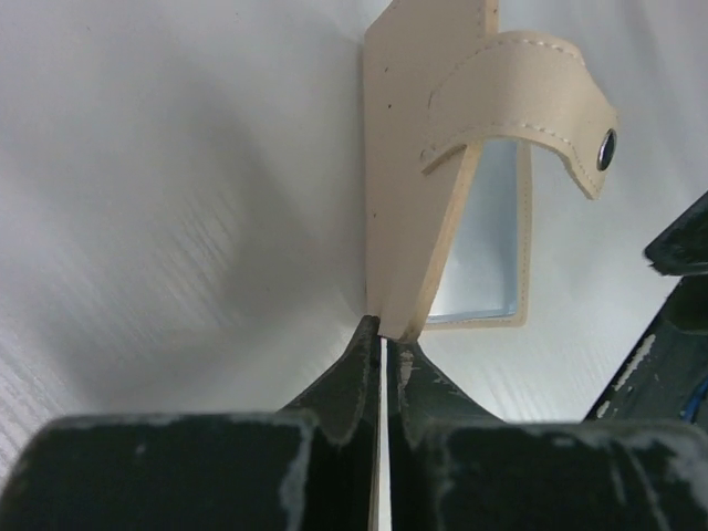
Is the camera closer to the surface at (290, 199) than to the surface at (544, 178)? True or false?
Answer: true
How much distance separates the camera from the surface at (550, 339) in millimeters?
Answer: Somewhere near 217 millimeters.
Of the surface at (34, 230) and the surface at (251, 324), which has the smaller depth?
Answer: Should be the surface at (34, 230).
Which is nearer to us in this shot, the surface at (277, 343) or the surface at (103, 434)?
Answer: The surface at (103, 434) is nearer.
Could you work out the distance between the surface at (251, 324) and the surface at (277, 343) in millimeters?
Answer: Straight line: 10 millimeters.
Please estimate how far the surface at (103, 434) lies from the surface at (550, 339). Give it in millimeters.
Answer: I'd say 214 millimeters.
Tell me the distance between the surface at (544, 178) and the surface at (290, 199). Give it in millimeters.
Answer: Roughly 128 millimeters.
